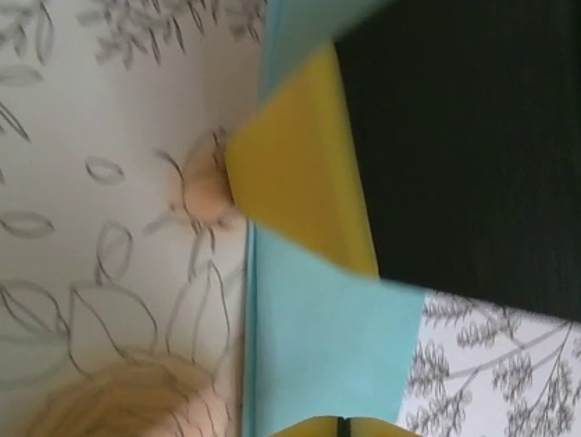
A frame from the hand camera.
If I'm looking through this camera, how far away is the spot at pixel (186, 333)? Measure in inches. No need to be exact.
4
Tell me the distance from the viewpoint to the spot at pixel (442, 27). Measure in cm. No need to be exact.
7
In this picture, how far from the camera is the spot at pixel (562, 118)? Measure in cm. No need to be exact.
7
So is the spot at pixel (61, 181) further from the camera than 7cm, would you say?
Yes.
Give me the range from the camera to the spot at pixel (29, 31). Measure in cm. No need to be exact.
9
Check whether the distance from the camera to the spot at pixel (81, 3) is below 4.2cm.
No.
